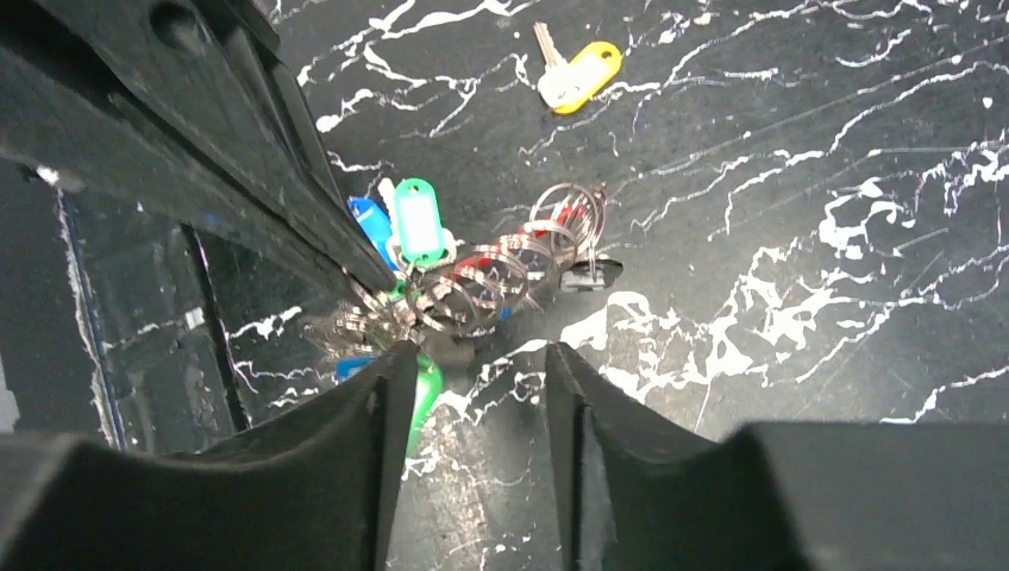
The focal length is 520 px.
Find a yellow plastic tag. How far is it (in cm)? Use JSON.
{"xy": [597, 62], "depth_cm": 27.6}
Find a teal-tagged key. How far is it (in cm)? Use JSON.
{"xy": [418, 219], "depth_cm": 27.1}
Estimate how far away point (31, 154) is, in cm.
9.4
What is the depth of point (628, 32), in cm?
28.0
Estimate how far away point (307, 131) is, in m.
0.15
